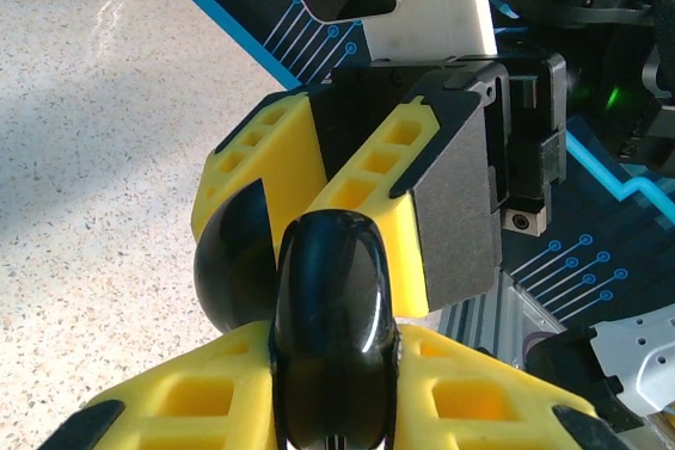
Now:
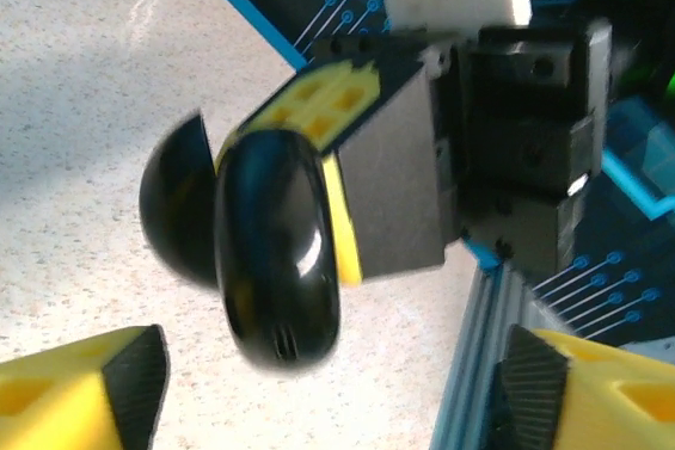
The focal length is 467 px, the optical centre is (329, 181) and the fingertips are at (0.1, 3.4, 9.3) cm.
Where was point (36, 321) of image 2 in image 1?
[10, 334]
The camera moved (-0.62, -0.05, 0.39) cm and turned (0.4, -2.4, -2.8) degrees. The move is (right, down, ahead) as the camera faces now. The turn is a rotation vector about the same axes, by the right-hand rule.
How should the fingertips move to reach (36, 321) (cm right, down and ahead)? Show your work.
In image 1: (10, 334)
Lens distortion: small
Without the rotation = (10, 334) rotated by (-0.4, 2.4, 2.8) degrees = (30, 318)
Shift in x = 30 − 36 = -6 px, too small to triangulate
Depth ≈ 27.5 cm
Right of the camera ≈ -17.5 cm
Down from the camera ≈ 8.4 cm
From the fingertips = (right, down, depth) − fingertips = (-17.5, 8.4, 27.5) − (0.1, 3.4, 9.3) = (-17.6, 5.0, 18.2) cm
Between the fingers? no
